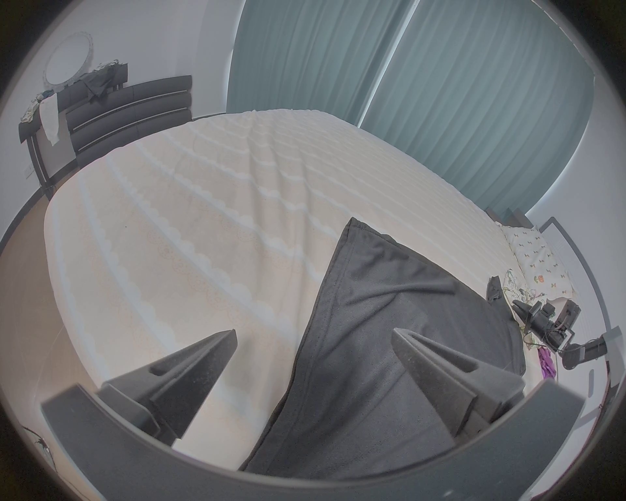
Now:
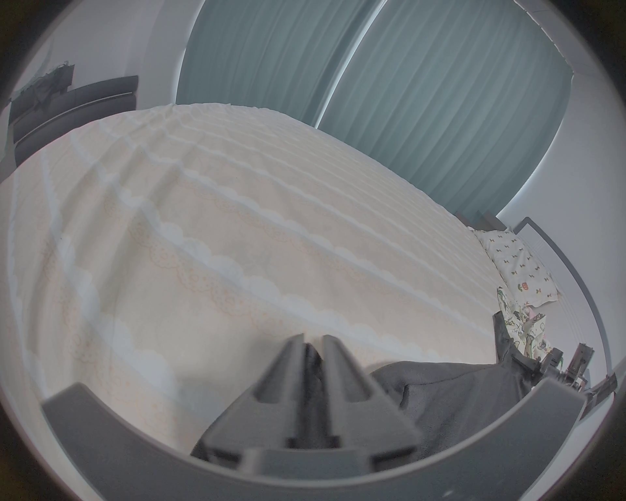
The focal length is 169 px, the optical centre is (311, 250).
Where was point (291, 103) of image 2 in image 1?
[336, 104]
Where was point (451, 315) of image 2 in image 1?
[449, 256]
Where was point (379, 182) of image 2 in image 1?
[411, 177]
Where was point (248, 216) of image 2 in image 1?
[346, 191]
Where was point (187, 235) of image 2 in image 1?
[326, 195]
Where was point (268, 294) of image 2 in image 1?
[361, 218]
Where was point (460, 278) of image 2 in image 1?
[465, 245]
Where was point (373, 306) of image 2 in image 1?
[401, 233]
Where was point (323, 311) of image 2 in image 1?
[381, 227]
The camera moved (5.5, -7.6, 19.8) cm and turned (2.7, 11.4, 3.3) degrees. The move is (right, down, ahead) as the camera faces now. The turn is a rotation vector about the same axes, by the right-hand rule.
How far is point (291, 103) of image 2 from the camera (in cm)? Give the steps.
In image 1: (336, 104)
Lens distortion: too large to triangulate
Depth by eye ≈ 101.7 cm
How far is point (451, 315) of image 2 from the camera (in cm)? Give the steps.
In image 1: (449, 256)
Lens distortion: too large to triangulate
Depth by eye ≈ 18.2 cm
